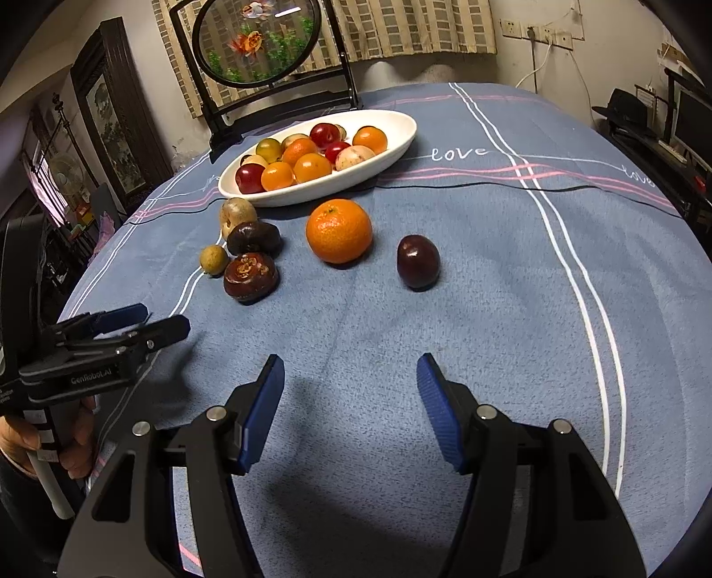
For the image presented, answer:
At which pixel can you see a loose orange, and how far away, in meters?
(339, 231), 0.171 meters

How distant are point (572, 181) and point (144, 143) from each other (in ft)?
6.037

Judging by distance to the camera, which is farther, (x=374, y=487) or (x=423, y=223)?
(x=423, y=223)

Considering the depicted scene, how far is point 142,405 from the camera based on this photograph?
146 millimetres

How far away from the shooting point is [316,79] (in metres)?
0.446

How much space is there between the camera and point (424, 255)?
15.1 centimetres

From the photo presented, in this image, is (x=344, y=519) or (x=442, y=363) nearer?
(x=344, y=519)

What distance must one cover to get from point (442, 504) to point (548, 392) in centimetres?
7.1

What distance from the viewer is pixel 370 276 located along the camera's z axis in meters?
0.178

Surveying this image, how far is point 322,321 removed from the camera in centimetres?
16.2

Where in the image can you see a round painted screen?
[259,40]

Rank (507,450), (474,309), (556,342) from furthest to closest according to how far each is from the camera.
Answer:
(474,309) > (556,342) > (507,450)

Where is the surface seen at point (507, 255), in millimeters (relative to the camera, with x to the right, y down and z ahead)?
(103, -23, 161)

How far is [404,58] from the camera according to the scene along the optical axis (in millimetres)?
805

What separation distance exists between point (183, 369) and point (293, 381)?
0.304 ft

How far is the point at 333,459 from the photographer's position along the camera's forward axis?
108 mm

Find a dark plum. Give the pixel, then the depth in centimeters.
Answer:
(418,261), 15.1 centimeters

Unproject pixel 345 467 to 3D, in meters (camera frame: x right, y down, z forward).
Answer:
(-0.003, 0.080, 0.104)

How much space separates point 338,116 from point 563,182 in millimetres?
340

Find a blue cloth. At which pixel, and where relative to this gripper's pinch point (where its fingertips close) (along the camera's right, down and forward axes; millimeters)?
(489, 266), offset (86, -52, 29)

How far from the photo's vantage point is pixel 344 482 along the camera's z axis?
0.326 feet
